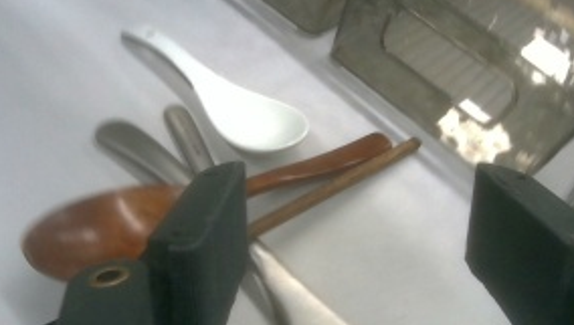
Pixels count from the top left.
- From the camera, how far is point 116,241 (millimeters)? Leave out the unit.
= 158
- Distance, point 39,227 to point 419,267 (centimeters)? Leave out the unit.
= 16.1
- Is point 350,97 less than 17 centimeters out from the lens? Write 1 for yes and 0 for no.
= 0
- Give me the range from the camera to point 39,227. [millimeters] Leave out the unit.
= 153
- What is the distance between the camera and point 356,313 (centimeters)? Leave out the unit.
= 19.0
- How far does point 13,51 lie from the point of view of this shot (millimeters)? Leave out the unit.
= 244
